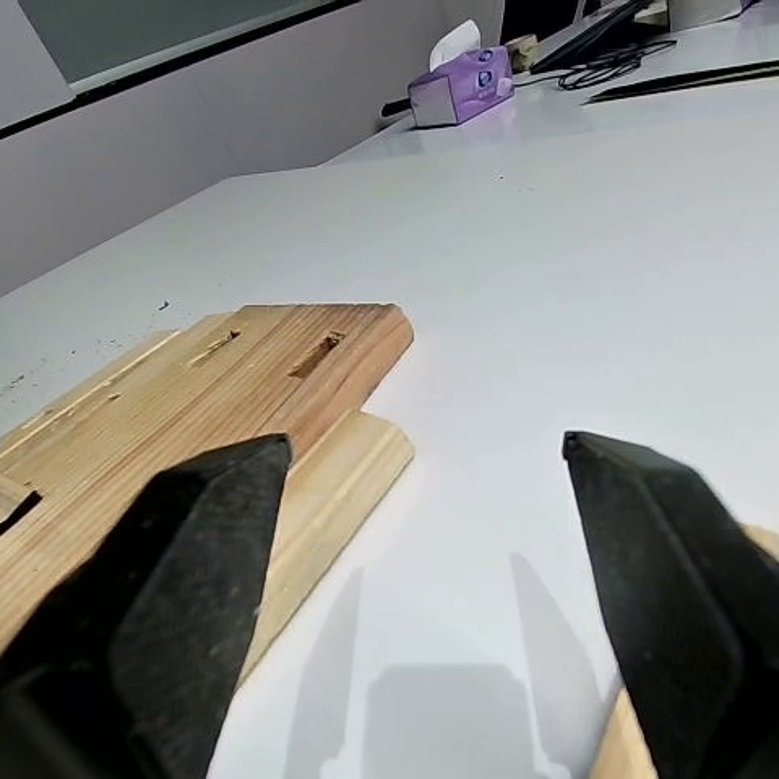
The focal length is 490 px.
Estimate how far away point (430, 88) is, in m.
0.673
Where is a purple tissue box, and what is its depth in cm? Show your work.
Pixel: (473, 81)
Endpoints: (414, 112), (510, 64)
Size in pixels = √((510 - 414)² + (112 - 64)²) = 107 px
Real size ≈ 14.7 cm
Depth = focal length × real size / size in pixels = 490 × 14.7 / 107 = 67.3 cm
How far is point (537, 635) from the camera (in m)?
0.134
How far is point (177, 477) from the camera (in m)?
0.074
